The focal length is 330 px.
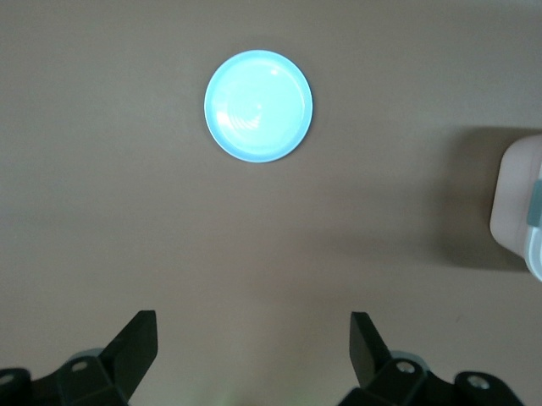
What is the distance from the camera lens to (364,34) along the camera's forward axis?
1.799 ft

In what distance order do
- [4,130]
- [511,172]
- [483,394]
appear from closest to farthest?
[483,394]
[511,172]
[4,130]

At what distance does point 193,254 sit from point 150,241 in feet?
0.28

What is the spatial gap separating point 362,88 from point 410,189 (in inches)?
7.83

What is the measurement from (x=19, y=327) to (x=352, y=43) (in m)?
0.85

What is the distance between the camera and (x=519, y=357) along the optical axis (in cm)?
63.3

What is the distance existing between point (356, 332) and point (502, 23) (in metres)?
0.63

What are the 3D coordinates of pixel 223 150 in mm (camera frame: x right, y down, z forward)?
(-90, -102, 593)

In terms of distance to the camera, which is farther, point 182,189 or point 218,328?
point 218,328

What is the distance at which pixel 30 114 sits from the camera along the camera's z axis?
0.60 metres

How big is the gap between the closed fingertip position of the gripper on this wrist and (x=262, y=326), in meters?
0.51

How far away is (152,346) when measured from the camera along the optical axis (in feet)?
0.48

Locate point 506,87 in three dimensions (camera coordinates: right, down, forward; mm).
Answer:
(393, -202, 551)

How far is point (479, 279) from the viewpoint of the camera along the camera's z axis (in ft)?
2.00

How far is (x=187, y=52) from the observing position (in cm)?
56.7

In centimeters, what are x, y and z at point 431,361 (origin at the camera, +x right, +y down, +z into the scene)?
(31.2, 30.7, 64.4)

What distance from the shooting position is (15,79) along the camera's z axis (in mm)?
589

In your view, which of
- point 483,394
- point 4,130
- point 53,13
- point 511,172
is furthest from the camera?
point 4,130

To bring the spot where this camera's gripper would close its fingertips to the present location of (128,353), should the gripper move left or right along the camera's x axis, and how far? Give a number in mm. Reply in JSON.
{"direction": "left", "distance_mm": 44}

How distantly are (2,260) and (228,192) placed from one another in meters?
0.48

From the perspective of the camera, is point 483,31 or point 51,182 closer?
point 483,31

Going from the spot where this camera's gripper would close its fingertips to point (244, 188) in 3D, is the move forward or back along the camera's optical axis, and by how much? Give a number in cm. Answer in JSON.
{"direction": "forward", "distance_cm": 43.9}

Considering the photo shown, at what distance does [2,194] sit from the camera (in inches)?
24.68

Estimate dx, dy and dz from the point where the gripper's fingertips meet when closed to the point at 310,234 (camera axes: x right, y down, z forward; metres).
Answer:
(0.078, -0.010, 0.447)

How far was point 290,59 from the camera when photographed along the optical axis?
0.56 m

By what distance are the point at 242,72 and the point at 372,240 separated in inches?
14.95

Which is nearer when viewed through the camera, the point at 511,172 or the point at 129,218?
the point at 511,172
